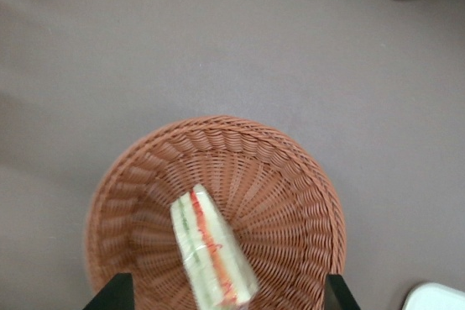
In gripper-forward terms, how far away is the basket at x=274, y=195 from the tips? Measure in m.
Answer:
Around 0.245 m to go.
